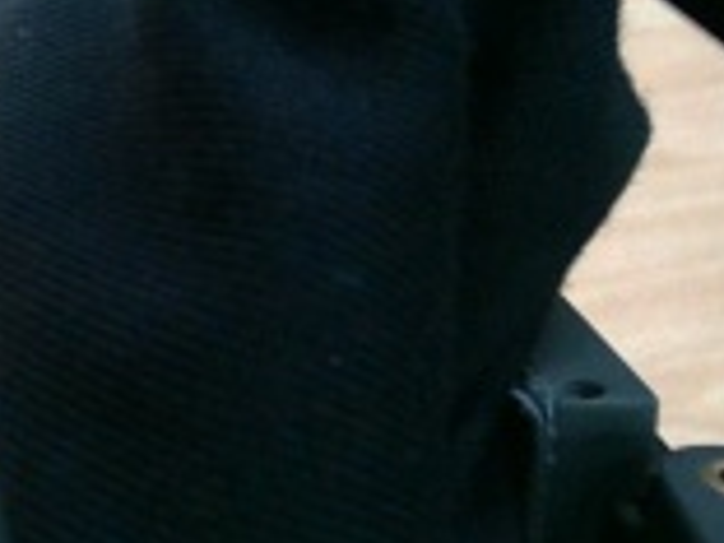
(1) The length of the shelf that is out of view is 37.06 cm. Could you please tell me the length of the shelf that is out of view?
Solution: 37.06 cm
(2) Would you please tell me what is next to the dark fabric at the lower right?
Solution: A dark, hard-edged part with a small hole in its top is next to the fabric.
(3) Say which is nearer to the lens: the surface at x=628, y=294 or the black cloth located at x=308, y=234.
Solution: Checking the surface at x=628, y=294 against the black cloth located at x=308, y=234, the one with less depth is the black cloth located at x=308, y=234.
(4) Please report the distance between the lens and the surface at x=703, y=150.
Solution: Measured from the camera, the surface at x=703, y=150 is 41.6 cm away.
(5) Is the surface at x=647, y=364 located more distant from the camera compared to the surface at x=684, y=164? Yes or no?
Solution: No.
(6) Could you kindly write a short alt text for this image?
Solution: Close-up of dark fabric beside a dark, angular part, with a light wood-like surface behind.
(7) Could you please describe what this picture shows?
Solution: A dark, ribbed-looking fabric fills most of the view, with a dark, hard-edged part that has a hole in it at the lower right and a pale, wood-like surface behind.
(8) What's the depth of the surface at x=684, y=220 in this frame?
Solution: The depth at the surface at x=684, y=220 is 37.7 cm.
